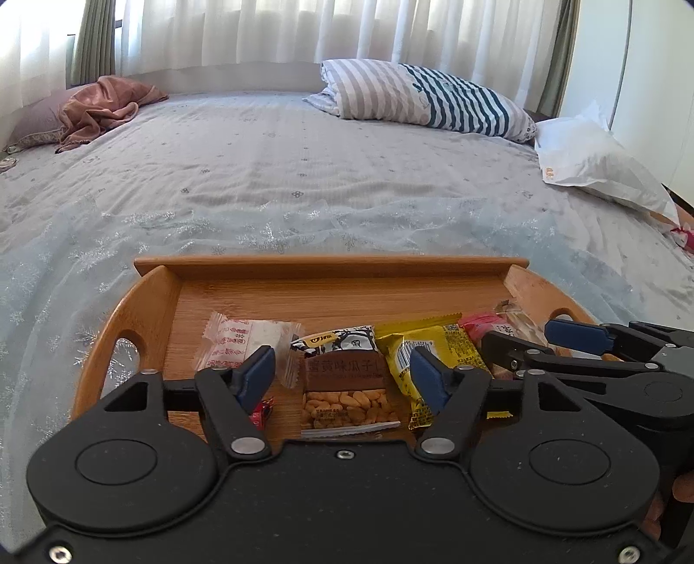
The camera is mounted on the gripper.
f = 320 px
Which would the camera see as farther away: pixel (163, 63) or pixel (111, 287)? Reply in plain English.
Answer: When pixel (163, 63) and pixel (111, 287) are compared by camera distance, the farther is pixel (163, 63).
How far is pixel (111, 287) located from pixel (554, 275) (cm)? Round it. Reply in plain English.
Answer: Going straight from pixel (111, 287) to pixel (554, 275) covers 45 cm.
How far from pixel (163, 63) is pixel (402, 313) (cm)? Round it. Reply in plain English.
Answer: Pixel (402, 313) and pixel (163, 63) are 156 cm apart.
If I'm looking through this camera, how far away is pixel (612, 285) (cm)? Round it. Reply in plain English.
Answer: In this image, the depth of pixel (612, 285) is roughly 31 cm.
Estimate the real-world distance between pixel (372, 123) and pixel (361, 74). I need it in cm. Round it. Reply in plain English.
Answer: A string stretched from pixel (372, 123) to pixel (361, 74) would measure 22 cm.
